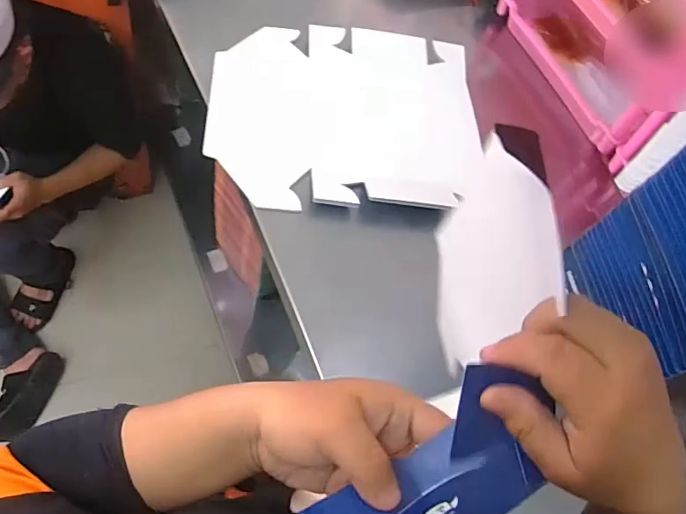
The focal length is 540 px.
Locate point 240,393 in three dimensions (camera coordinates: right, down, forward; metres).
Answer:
(-0.051, 0.072, 0.277)

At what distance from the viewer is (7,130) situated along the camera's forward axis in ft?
5.168

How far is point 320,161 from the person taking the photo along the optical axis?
2.007ft

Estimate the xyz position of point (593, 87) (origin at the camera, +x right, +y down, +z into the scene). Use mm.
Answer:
(441, -256, 812)

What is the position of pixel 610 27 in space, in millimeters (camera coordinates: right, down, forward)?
(412, -297, 661)

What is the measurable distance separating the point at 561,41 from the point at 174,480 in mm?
913

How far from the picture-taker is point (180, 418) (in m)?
0.279

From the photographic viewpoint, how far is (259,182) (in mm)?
588

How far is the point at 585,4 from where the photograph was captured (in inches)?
26.39

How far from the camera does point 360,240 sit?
0.632 metres

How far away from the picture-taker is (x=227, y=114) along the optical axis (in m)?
0.614

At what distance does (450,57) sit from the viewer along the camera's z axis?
72.6 centimetres

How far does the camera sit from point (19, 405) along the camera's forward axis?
110.1 centimetres
